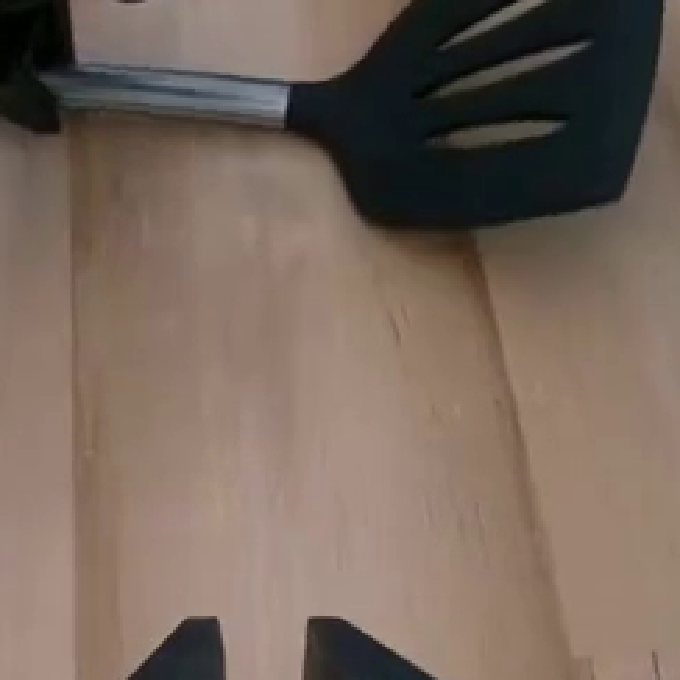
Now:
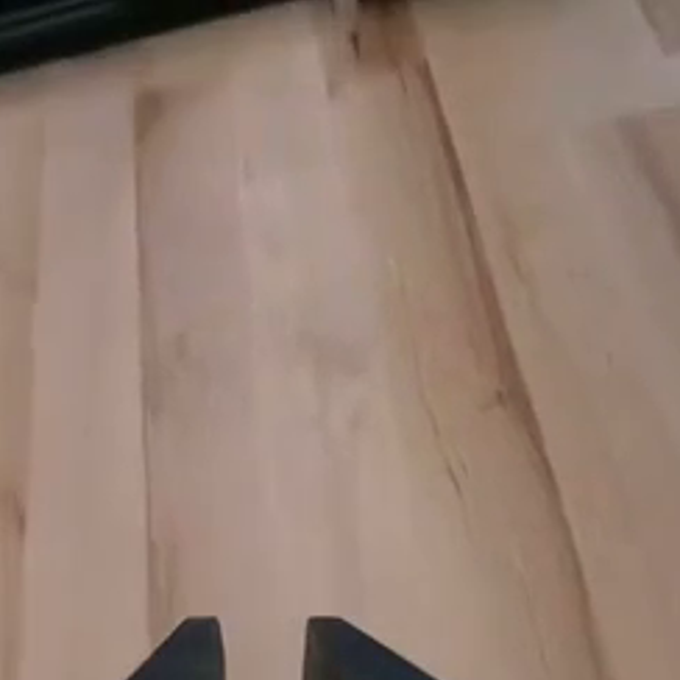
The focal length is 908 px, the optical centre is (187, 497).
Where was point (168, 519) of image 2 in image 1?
[96, 364]
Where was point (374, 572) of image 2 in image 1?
[308, 421]
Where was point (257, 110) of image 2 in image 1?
out of view
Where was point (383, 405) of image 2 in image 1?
[325, 249]
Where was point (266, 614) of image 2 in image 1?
[194, 462]
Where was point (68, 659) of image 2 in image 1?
out of view
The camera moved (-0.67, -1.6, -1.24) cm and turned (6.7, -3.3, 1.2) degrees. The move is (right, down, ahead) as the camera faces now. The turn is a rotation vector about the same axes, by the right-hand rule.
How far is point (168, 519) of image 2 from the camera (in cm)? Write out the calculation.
In image 1: (96, 364)
Lens distortion: small
With the camera's turn undone = (96, 364) rotated by (-6.7, 3.3, -1.2) degrees = (148, 473)
Disparity in y = 473 - 519 = -46 px
Pixels from centre = 473 - 497 = -24 px
Depth = (focal length * move down - pixels from centre * move ahead) / disparity = (908 * (-1.6) - (-24) * (-1.24)) / (-46) = (-1452.8 - 29.76) / (-46) = -1482.56 / (-46) = 32.2 cm
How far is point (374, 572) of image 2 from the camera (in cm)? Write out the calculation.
In image 1: (308, 421)
Lens distortion: small
With the camera's turn undone = (308, 421) rotated by (-6.7, 3.3, -1.2) degrees = (361, 524)
Disparity in y = 524 - 572 = -48 px
Pixels from centre = 524 - 497 = 27 px
Depth = (focal length * move down - pixels from centre * move ahead) / disparity = (908 * (-1.6) - 27 * (-1.24)) / (-48) = (-1452.8 - (-33.48)) / (-48) = -1419.32 / (-48) = 29.6 cm
